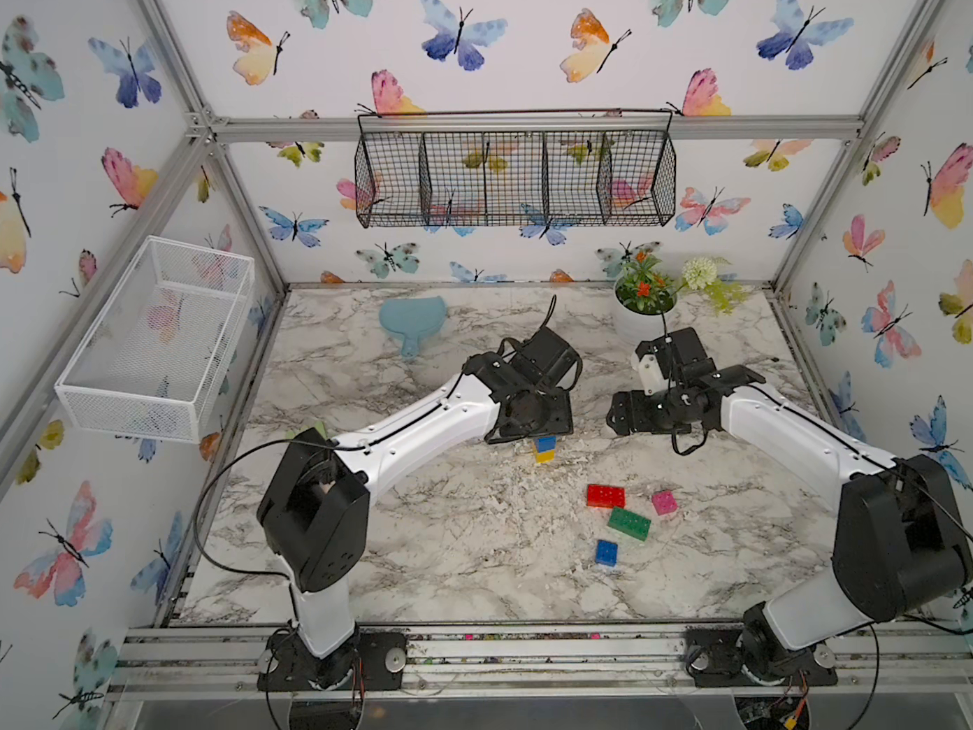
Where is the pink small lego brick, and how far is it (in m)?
(665, 502), 0.886 m
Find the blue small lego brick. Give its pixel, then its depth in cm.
(606, 553), 83.7 cm
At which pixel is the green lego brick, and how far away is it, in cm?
(635, 526), 86.4 cm
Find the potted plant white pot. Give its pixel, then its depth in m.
(644, 297), 1.011 m
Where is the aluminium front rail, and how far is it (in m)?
(949, 661), 0.763 m
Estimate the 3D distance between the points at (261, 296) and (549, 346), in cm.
83.4
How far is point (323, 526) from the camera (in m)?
0.45
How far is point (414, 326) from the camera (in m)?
1.15
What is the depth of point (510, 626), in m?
0.80
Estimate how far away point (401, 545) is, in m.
0.86
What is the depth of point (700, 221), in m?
1.15
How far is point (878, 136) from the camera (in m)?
0.94
